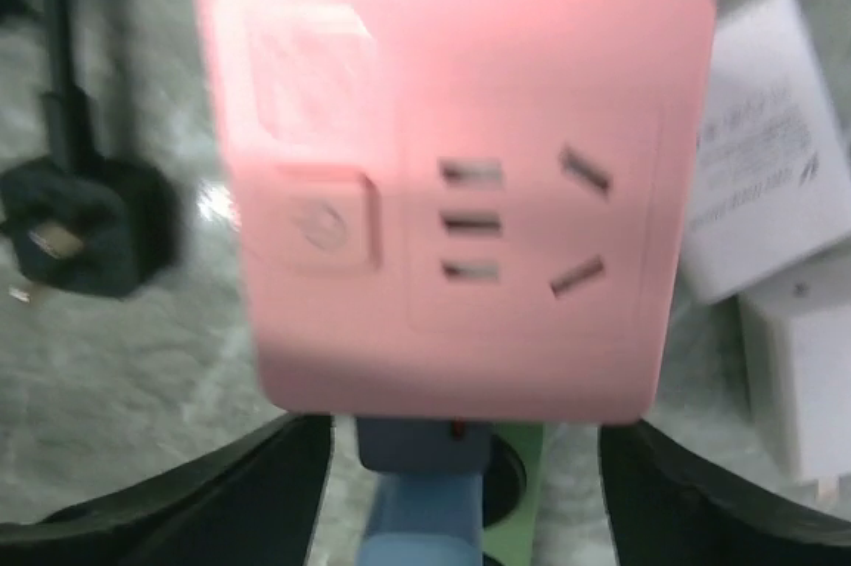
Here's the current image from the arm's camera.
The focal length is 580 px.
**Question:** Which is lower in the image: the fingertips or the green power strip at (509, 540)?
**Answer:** The green power strip at (509, 540)

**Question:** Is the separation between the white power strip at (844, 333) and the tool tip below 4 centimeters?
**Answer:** No

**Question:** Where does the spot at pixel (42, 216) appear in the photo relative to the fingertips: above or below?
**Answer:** Above

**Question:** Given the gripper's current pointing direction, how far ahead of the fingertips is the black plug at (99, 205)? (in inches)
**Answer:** 1.5 inches

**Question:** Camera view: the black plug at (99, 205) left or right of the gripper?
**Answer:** Left

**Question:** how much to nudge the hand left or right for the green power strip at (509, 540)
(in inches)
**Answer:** Right 0.5 inches

